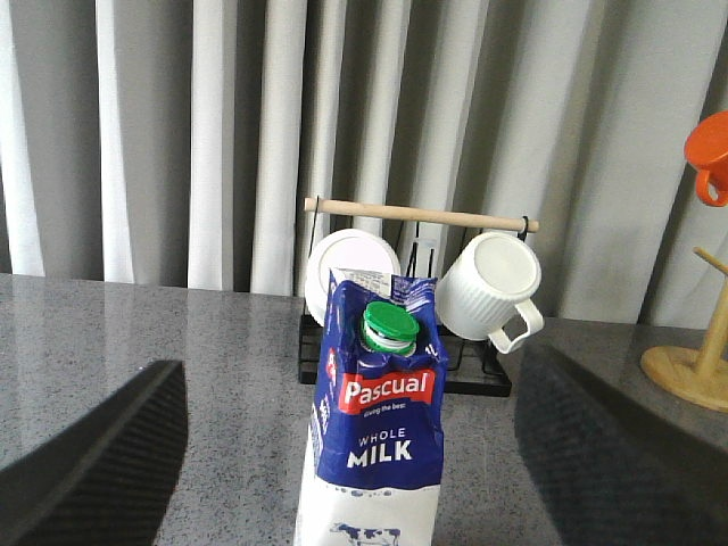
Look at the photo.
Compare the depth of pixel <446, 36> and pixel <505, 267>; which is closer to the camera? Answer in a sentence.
That's pixel <505, 267>.
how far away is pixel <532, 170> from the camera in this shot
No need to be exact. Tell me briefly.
About 71 centimetres.
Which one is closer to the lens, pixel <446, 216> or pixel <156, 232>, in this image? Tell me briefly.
Pixel <446, 216>, by the look of it.
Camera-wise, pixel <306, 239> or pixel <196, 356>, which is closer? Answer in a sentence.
Pixel <196, 356> is the nearer one.
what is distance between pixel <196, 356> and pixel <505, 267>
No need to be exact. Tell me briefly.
33 centimetres or so.
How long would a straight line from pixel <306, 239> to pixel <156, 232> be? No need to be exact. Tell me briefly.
Best guess: 19 centimetres.
